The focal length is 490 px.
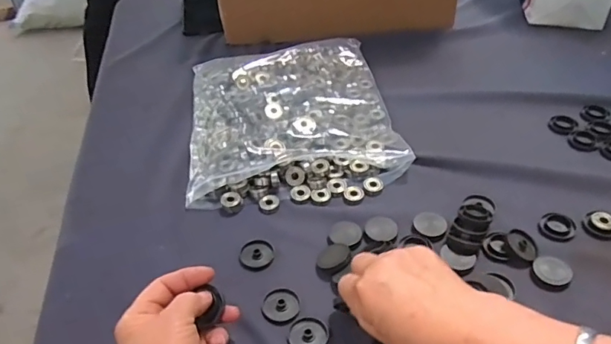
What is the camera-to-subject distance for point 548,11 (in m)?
0.82

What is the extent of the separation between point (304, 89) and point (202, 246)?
0.26 metres

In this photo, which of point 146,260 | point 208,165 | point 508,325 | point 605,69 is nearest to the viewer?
point 508,325

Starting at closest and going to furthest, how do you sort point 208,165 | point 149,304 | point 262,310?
point 149,304 → point 262,310 → point 208,165

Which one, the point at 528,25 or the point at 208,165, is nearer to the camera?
the point at 208,165

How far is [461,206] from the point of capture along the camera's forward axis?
0.50m

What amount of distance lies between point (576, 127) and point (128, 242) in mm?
535

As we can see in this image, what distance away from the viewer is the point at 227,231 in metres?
0.52

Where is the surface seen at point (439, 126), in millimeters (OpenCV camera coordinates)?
(170, -58, 625)

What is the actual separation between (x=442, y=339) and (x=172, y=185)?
1.158ft

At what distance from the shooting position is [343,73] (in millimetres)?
700

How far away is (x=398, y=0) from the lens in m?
0.80

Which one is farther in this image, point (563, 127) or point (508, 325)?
point (563, 127)

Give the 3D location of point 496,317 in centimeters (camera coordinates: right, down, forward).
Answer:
(12.4, 9.4, 32.0)

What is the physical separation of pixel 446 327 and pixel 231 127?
0.37 meters

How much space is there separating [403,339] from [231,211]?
25.8 cm

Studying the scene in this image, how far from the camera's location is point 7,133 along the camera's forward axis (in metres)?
1.71

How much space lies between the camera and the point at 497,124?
2.016ft

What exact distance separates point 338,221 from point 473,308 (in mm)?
201

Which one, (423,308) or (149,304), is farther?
(149,304)

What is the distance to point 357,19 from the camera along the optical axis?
82.5 cm

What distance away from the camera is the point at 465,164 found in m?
0.57

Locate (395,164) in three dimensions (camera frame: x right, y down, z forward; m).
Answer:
(0.102, -0.008, 0.562)
